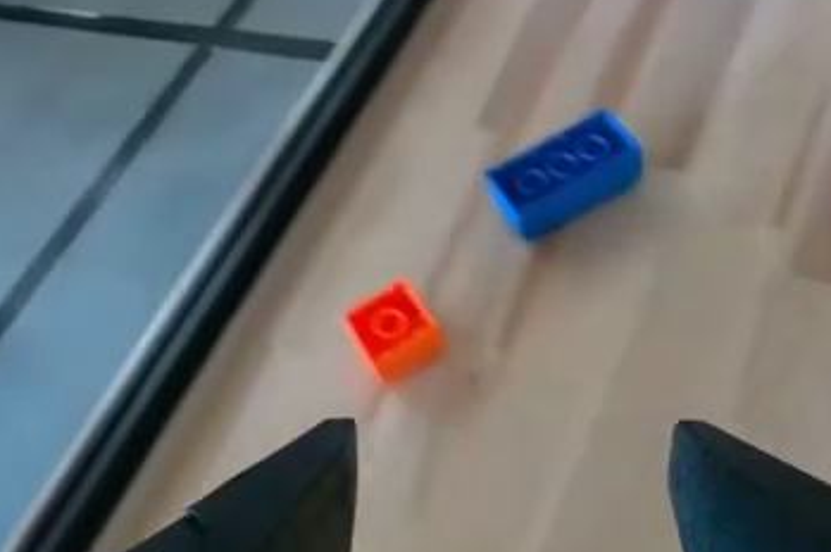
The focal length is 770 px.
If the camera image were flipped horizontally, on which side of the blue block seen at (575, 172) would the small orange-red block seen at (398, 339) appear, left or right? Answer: Right.
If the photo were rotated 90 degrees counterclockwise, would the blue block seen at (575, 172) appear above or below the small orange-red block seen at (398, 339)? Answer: Above.
